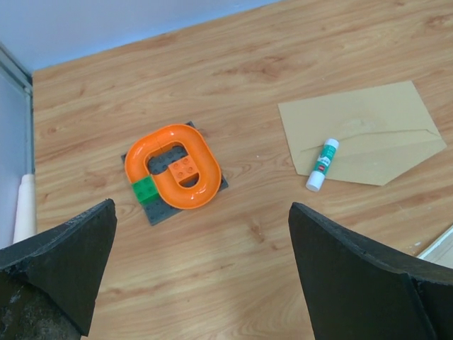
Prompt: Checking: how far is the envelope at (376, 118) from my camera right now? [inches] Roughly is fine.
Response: 19

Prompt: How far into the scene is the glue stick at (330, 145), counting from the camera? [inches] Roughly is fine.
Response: 18

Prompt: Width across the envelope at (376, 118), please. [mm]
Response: 220

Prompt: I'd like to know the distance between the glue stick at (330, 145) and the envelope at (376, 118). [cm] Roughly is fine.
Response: 10

